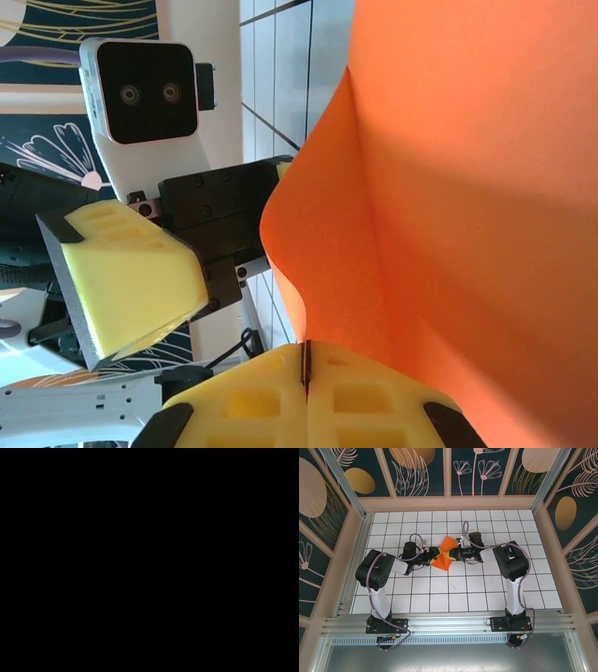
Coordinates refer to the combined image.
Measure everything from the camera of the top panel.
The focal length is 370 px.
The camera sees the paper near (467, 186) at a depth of 11 centimeters.
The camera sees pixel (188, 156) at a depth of 18 centimeters.
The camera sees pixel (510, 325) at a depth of 10 centimeters.
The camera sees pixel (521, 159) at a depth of 9 centimeters.
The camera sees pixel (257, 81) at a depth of 41 centimeters.
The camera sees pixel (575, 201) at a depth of 8 centimeters.
